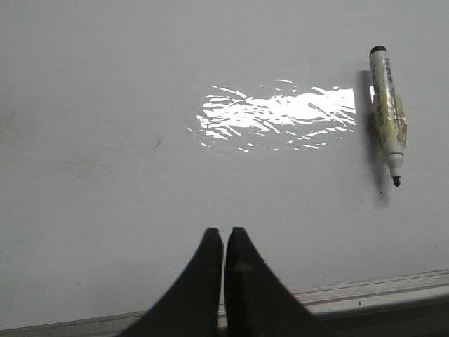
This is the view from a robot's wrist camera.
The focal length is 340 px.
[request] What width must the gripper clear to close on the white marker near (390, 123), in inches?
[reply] About 1.0 in
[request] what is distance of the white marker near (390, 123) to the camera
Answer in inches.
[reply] About 11.2 in
